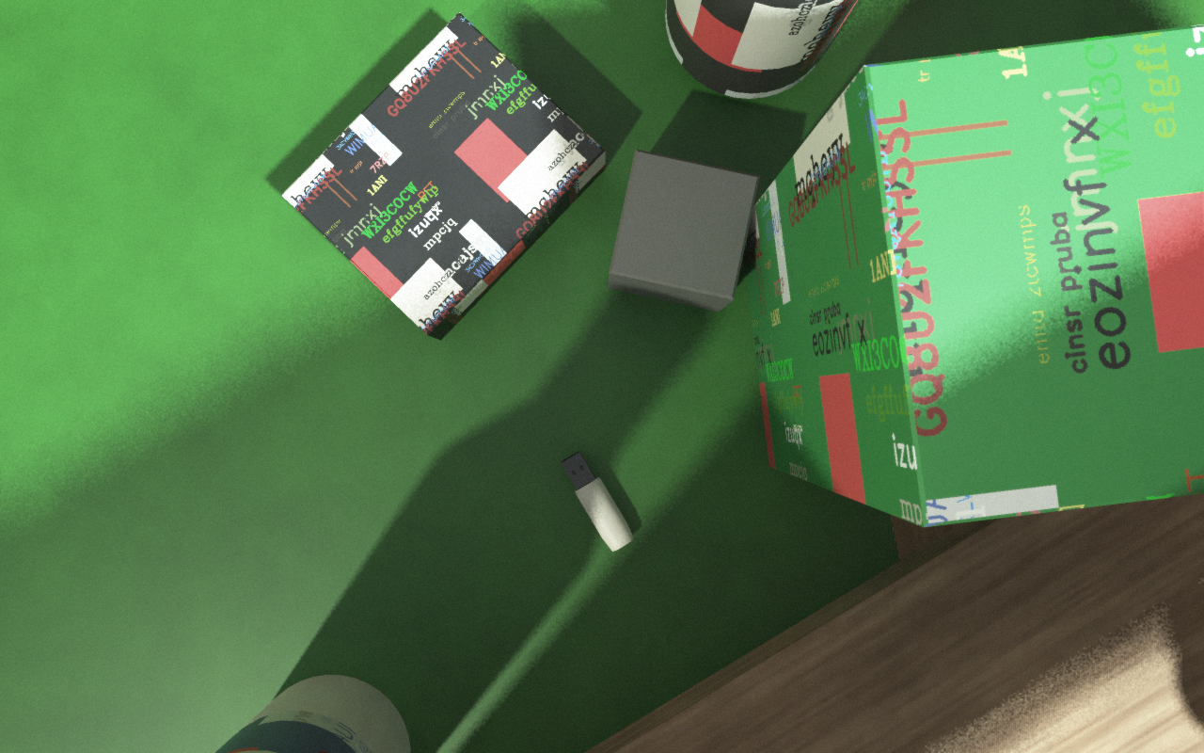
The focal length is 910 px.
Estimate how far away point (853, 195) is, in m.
0.199
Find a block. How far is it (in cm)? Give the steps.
Location: (682, 231)
Edge pixels: (621, 218), (744, 244)
Apparent size = √((744 − 621)² + (244 − 218)²) = 126 px
Real size ≈ 4.2 cm
Distance from the camera = focal length × real size / apparent size = 910 × 4.2 / 126 = 30.3 cm
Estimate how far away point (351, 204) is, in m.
0.320
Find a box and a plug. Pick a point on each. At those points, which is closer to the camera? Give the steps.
Box: pixel (991, 282), depth ≈ 18.0 cm
Plug: pixel (597, 503), depth ≈ 33.6 cm
Compare the depths: 18.0 < 33.6
Answer: box
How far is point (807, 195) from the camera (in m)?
0.238
